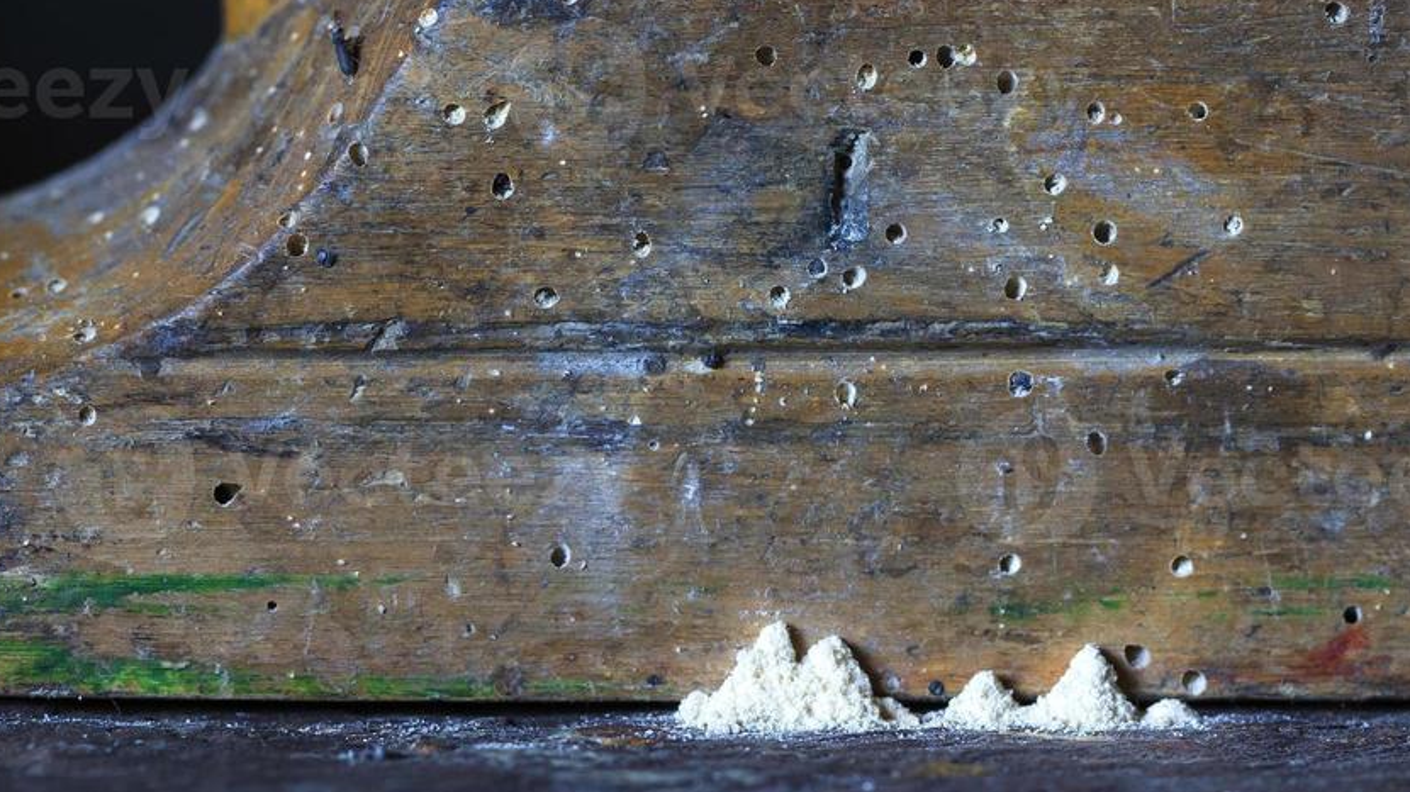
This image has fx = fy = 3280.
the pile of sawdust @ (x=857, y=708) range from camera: 29.3 cm
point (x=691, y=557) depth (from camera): 29.3 cm
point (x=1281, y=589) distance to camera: 29.6 cm
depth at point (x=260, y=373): 29.2 cm
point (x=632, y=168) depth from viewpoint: 29.3 cm
